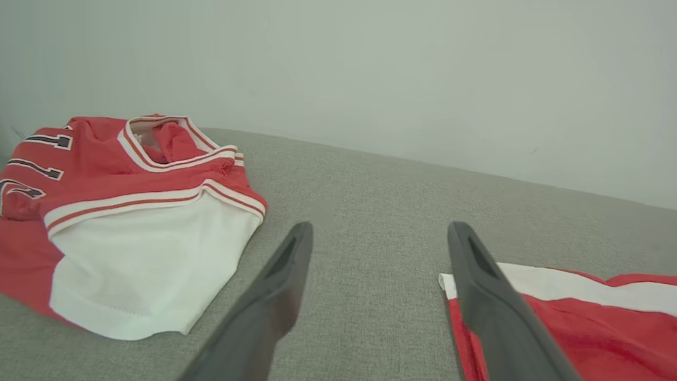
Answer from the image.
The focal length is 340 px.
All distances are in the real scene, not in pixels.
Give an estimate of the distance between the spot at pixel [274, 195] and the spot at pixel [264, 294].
10.6 inches.
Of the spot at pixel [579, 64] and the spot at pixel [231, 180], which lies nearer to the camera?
The spot at pixel [231, 180].
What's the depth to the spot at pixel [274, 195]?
13.6 inches.
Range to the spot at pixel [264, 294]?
3.2 inches.
